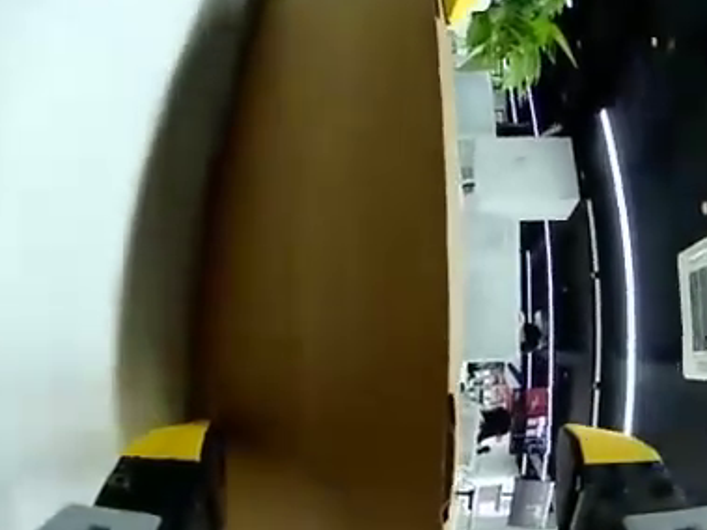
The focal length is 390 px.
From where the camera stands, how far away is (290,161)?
0.448 feet

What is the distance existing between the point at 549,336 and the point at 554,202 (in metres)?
1.846

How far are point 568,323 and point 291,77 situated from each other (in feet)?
17.699

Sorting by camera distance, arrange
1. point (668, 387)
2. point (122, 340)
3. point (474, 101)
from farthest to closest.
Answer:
point (668, 387) > point (474, 101) > point (122, 340)

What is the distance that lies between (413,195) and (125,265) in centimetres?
9.4

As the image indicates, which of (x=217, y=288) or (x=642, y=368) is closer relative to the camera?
(x=217, y=288)

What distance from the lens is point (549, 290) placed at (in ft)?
16.127

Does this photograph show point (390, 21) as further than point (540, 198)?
No

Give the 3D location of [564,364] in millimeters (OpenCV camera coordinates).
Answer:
(2824, 1368, 4654)

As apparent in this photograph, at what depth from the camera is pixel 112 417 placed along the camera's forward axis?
10.1 centimetres

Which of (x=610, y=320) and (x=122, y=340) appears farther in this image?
(x=610, y=320)

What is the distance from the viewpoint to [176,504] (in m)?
0.067

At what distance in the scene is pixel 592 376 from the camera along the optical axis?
168.04 inches

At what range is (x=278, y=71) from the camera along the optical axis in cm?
15.2

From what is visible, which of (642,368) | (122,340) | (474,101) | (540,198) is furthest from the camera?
(540,198)

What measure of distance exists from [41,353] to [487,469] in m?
3.965

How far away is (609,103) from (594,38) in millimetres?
791

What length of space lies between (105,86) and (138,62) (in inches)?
0.74

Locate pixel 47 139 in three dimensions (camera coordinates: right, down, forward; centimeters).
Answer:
(-8.5, -3.4, 8.0)

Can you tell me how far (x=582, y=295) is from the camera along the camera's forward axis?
14.958ft

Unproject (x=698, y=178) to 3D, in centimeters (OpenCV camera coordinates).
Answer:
(266.0, -65.9, 211.6)

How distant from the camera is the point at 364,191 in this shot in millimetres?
122

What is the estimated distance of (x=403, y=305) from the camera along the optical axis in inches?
4.34
